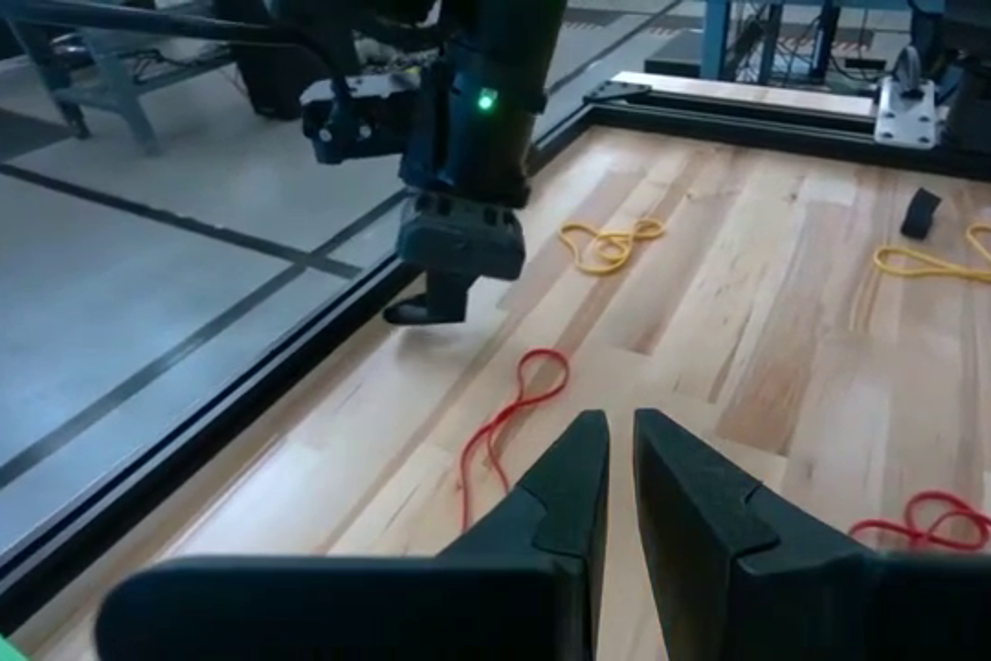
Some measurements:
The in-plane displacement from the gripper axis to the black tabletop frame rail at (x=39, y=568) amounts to 23.6 cm to the left and 12.3 cm down.
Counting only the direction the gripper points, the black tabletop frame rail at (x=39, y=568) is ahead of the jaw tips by 10.4 cm.
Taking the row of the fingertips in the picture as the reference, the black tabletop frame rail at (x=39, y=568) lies below it.
